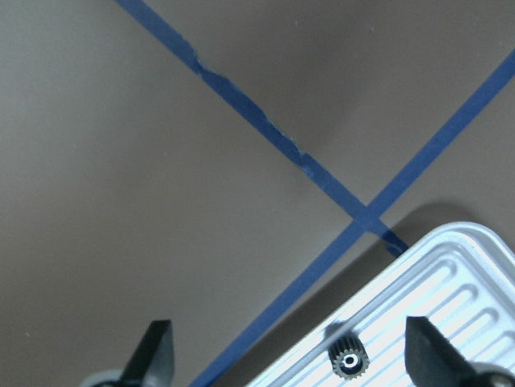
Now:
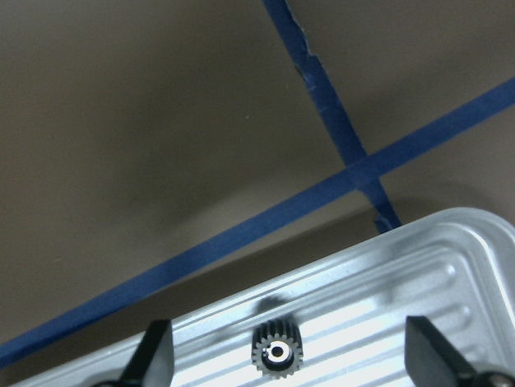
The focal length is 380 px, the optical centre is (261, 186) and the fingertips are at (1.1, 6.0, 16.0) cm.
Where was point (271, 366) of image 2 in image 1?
[348, 371]
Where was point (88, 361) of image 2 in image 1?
out of view
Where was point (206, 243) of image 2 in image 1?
[273, 302]
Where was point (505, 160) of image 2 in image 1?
[465, 177]
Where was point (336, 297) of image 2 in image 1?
[378, 308]
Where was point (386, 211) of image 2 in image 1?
[392, 239]
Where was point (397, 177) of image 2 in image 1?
[392, 213]
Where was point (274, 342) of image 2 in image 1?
[345, 356]
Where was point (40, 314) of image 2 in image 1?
out of view
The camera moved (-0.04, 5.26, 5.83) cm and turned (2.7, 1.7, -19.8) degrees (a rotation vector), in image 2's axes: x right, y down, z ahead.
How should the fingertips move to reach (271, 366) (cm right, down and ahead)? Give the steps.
In image 1: (348, 371)
Lens distortion: small
Corrected for the turn = (348, 371) rotated by (-2.7, -1.7, 19.8) degrees = (266, 410)
Shift in y = 410 - 366 = 44 px
Pixels from centre = 410 - 186 = 224 px
Depth = (focal length * move down - pixels from centre * move ahead) / shift = (380 * 5.26 - 224 * 5.83) / 44 = (1998.8 - 1305.92) / 44 = 692.88 / 44 = 15.7 cm
Right of the camera = (x - centre x) * depth / focal length = (271 - 261) * 15.7 / 380 = 0.4 cm
Down from the camera = (y - centre y) * depth / focal length = (366 - 186) * 15.7 / 380 = 7.4 cm
From the fingertips = (right, down, depth) - fingertips = (0.4, 7.4, 15.7) - (1.1, 6.0, 16.0) = (-0.7, 1.4, -0.3) cm
Between the fingers? maybe
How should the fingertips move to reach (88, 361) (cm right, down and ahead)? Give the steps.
In image 1: out of view, so can't triangulate
Depth ≈ 16.9 cm
Right of the camera = (x - centre x) * depth / focal length = (88 - 261) * 16.9 / 380 = -7.7 cm
Down from the camera = (y - centre y) * depth / focal length = (361 - 186) * 16.9 / 380 = 7.8 cm
From the fingertips = (right, down, depth) - fingertips = (-7.7, 7.8, 16.9) - (1.1, 6.0, 16.0) = (-8.8, 1.8, 0.9) cm
Between the fingers? no
